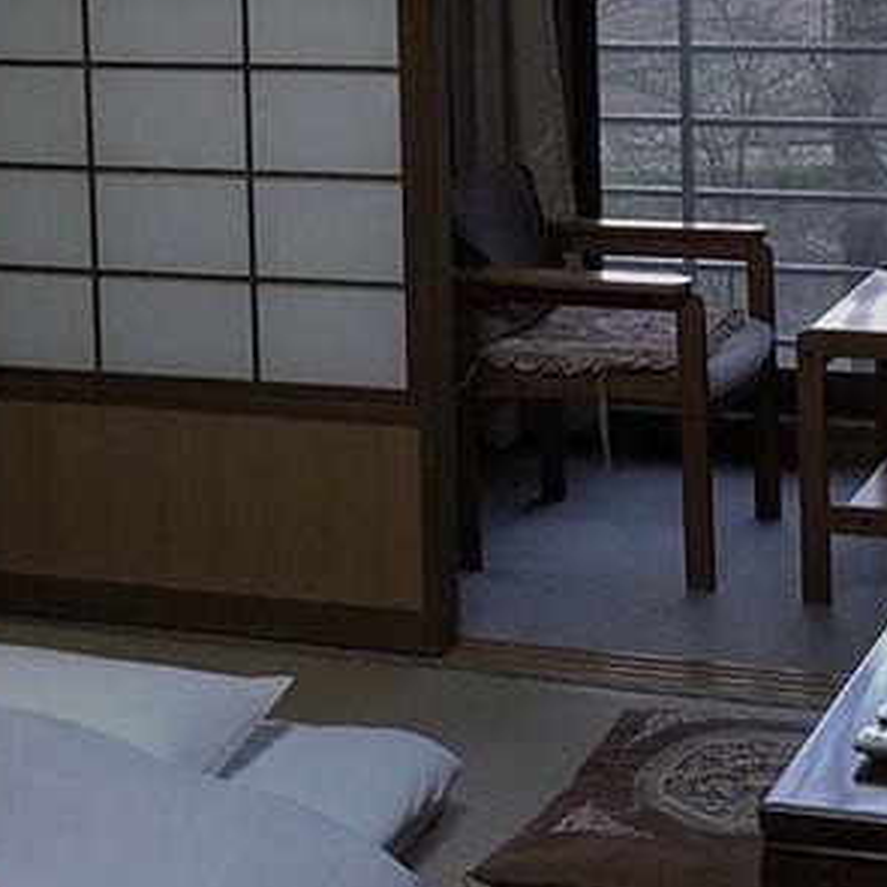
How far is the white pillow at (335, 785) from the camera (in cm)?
435.2
